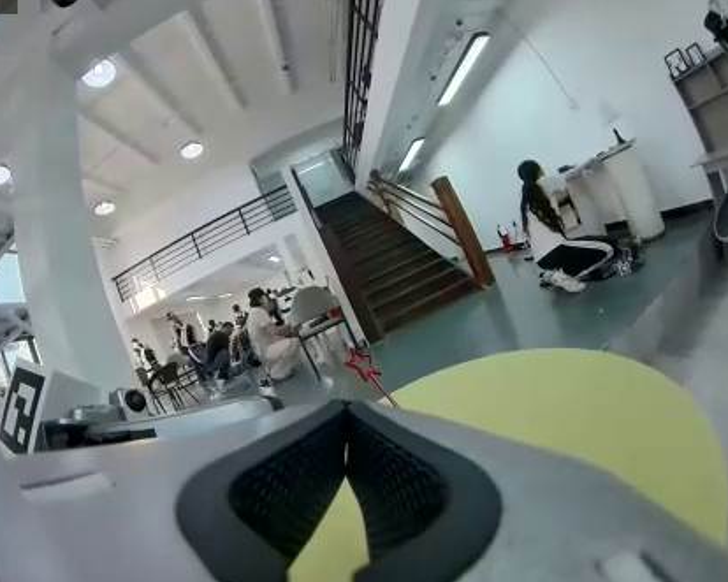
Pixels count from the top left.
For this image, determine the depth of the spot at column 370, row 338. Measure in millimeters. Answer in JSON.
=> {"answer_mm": 2604}
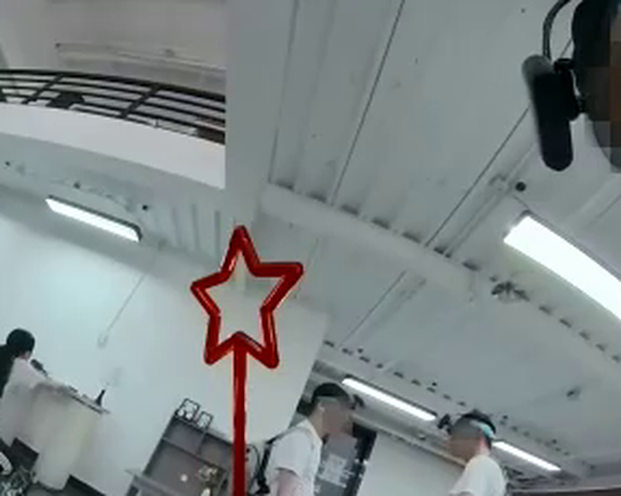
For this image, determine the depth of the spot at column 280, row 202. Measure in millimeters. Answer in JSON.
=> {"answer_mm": 2296}
